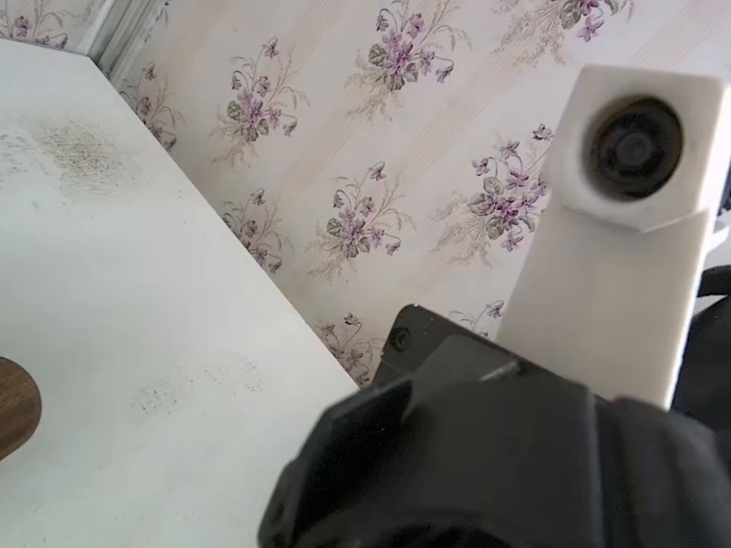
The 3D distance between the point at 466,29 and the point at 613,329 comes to 0.573m.
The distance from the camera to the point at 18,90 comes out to 0.534m.
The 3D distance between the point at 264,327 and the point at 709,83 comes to 0.521m.
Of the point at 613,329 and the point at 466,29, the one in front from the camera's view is the point at 613,329.
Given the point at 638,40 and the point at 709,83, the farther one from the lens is the point at 638,40.
